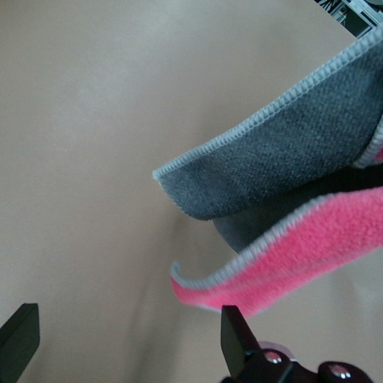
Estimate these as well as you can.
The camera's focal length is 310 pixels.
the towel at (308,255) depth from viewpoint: 164 mm.
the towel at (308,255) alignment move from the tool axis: Right by 94 mm, then up by 30 mm.
